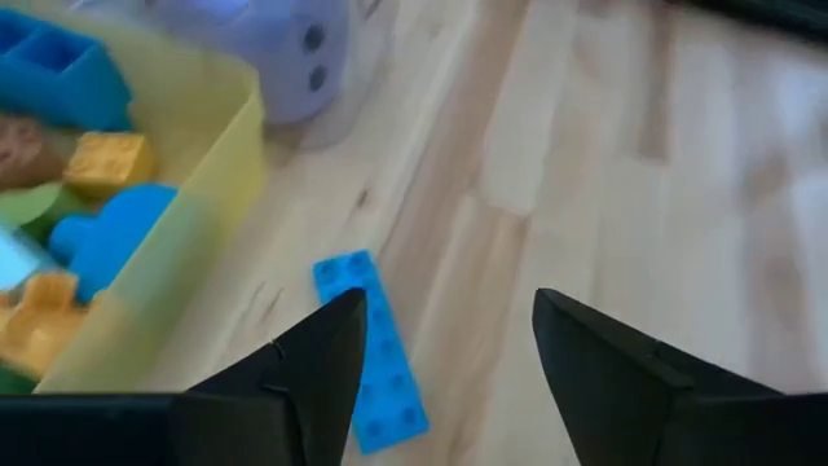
Query: In gripper terms, how much left/right and up/down until the tool tip points at the long blue block at 61,82, in centimeters? Round it. Write numbers in words.
Result: Left: nineteen centimetres / up: six centimetres.
Query: Estimate the camera's range to the long blue block at 61,82. (in centimeters) Round it. Write numbers in words.
Result: Twenty centimetres.
Query: How much should the hand move in the plane at right angles to the fingers to point right at the yellow bin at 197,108, in centimeters? Round it. Write numbers in words.
Result: Left: fourteen centimetres / up: four centimetres.
Query: What forward advance puts the fingertips level with the yellow bin, in centimeters? Round it. Write numbers in words.
Result: Fifteen centimetres.
Query: My camera shows the yellow block at 113,161; should I move up or down in this frame to point straight at it?
Result: Up.
